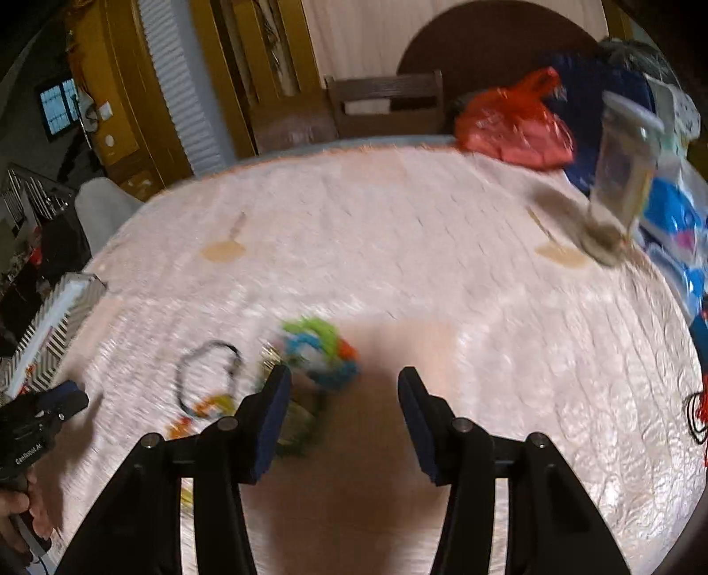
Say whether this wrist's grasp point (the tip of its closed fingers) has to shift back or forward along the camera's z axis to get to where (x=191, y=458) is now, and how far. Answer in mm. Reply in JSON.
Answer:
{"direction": "back", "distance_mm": 65}

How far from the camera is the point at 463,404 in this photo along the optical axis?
0.463 ft

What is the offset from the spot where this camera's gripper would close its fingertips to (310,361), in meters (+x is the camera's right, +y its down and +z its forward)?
(-0.022, 0.004, 0.052)

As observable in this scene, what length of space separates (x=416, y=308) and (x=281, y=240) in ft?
0.56

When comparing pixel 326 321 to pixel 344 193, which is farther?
pixel 344 193

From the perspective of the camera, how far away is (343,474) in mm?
128

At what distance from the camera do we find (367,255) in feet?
0.81

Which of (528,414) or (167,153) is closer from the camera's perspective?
(528,414)

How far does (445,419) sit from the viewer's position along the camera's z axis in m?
0.08

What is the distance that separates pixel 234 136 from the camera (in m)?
0.95

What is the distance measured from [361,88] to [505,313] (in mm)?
882

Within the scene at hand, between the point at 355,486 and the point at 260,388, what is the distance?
0.09 metres

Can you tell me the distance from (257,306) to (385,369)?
0.408 ft

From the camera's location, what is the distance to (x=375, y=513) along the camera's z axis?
0.361 feet

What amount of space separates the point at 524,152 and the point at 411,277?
1.130 ft

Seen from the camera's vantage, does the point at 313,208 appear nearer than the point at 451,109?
Yes

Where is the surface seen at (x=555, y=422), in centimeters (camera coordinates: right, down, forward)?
(13.2, 7.4, 11.6)

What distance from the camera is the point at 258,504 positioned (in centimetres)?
12.0

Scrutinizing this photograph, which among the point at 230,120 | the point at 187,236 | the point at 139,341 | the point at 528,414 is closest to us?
the point at 528,414

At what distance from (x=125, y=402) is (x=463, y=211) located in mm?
401

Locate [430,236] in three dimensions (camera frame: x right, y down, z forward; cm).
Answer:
(8.7, -6.5, 25.1)

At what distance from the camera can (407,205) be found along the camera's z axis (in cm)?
29.8

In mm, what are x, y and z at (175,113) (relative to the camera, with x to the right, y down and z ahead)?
(-749, -858, 825)

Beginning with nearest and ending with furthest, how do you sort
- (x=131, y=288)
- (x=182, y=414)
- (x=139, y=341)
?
(x=182, y=414) < (x=139, y=341) < (x=131, y=288)

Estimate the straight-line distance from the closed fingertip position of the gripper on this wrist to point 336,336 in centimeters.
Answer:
6.4

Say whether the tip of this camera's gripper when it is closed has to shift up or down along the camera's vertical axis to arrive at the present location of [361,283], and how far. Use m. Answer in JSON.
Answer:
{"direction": "up", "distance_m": 0.052}

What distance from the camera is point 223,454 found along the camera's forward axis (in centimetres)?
6.1
